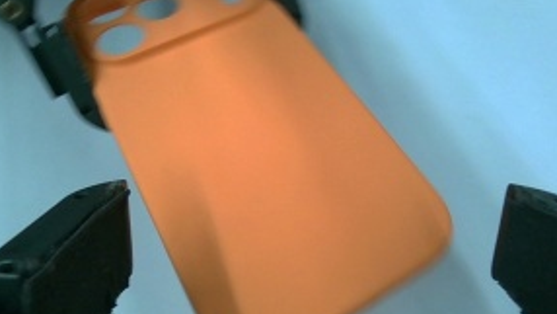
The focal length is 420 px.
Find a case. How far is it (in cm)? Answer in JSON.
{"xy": [267, 188], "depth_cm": 11.9}
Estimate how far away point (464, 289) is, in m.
0.176
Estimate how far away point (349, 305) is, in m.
0.104
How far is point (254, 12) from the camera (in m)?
0.154
